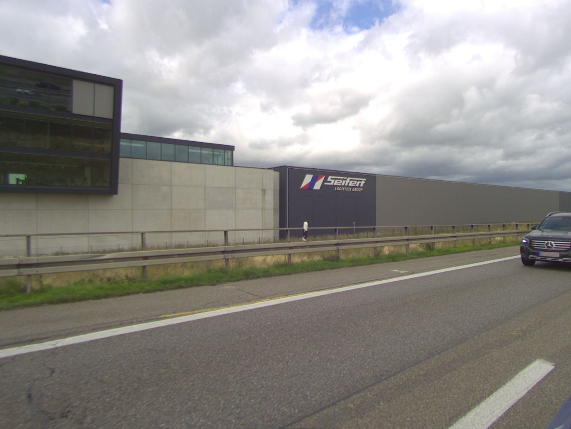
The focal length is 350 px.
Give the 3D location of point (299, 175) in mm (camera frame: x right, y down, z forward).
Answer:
(3162, -8360, 78992)

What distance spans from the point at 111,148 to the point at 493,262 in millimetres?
54632

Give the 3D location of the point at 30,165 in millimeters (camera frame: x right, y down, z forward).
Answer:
(-49069, -9101, 70696)

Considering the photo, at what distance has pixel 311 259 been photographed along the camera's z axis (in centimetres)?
1035

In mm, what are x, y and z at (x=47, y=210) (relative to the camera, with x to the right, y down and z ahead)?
(-34257, -565, 52763)

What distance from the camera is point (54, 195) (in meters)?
53.2

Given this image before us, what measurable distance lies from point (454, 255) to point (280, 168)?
67.2m

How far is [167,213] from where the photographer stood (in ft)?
205

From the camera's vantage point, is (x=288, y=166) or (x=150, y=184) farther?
(x=288, y=166)

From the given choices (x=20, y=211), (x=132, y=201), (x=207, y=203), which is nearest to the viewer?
(x=20, y=211)

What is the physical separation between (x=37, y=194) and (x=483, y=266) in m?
58.8

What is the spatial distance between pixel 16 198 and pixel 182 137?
2815 centimetres

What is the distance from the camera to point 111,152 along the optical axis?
53.9m

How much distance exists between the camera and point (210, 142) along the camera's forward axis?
72670mm

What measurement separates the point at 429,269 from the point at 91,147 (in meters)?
54.3

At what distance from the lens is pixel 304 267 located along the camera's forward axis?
965cm

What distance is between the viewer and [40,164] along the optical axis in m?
71.6

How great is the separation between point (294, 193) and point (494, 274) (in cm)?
6992

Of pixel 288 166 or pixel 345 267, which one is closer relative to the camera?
pixel 345 267

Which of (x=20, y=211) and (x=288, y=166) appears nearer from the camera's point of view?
(x=20, y=211)

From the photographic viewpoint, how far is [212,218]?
67269 mm

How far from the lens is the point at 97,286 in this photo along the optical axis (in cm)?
2288

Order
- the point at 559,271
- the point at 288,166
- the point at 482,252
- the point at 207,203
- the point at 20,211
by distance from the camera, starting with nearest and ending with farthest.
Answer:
the point at 559,271, the point at 482,252, the point at 20,211, the point at 207,203, the point at 288,166
